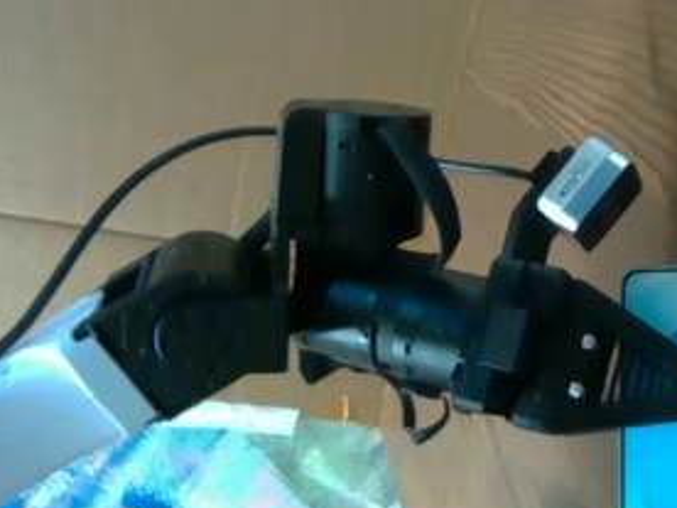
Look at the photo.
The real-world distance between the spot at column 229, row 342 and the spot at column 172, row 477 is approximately 0.777 m.
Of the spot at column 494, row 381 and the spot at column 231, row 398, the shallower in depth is the spot at column 494, row 381.
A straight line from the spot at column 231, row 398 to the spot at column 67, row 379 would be 0.697 m long.
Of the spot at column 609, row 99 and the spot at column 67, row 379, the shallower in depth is the spot at column 67, row 379.
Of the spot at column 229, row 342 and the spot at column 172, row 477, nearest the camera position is the spot at column 229, row 342.
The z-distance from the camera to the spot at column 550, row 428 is 0.315 m.
